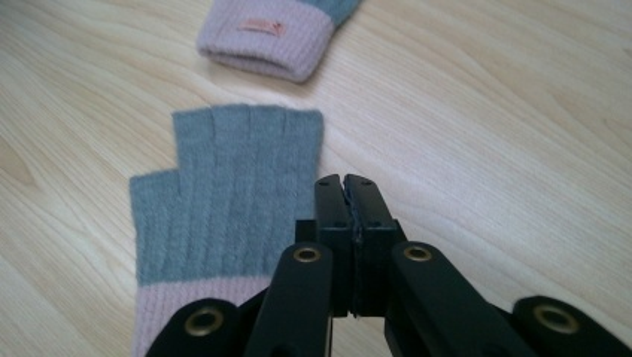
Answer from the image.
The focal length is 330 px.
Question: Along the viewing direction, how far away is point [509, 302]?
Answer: about 16.5 centimetres

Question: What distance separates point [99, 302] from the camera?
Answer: about 17.6 centimetres

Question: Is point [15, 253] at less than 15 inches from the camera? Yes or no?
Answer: yes

